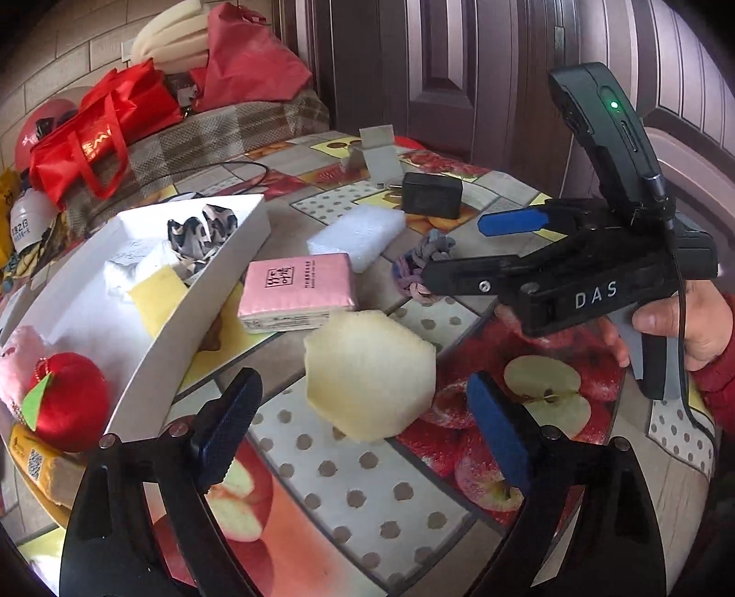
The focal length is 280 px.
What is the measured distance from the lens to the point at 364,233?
0.746 ft

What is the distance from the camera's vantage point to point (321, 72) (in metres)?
0.613

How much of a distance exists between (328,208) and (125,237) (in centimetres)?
29.0

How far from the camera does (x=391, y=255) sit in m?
0.238

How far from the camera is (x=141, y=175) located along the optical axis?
44.8 centimetres

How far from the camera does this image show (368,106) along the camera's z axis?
0.717 metres

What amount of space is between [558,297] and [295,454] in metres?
0.137

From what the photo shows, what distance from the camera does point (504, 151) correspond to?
53.0 centimetres

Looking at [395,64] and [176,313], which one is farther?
[395,64]

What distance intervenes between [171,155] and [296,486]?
27.25 inches

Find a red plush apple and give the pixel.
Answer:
(68, 400)

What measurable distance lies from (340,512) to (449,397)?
82mm

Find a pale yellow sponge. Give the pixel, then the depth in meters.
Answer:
(369, 374), 0.128 meters

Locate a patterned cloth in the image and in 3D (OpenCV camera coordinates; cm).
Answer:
[202, 229], at (-12.4, -5.5, 18.7)

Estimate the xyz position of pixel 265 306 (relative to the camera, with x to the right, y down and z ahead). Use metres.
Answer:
(-0.058, 0.004, 0.159)

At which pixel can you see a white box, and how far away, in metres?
(192,302), 0.152 metres

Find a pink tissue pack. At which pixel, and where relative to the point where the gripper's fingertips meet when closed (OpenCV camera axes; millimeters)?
(298, 292), offset (-38, -40, 33)

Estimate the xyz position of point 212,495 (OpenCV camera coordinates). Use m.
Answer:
(-0.075, 0.097, 0.101)

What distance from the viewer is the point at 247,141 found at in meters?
0.568

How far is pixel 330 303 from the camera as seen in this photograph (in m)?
0.160

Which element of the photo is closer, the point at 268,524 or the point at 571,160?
the point at 268,524

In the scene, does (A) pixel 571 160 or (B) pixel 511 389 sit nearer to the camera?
(B) pixel 511 389
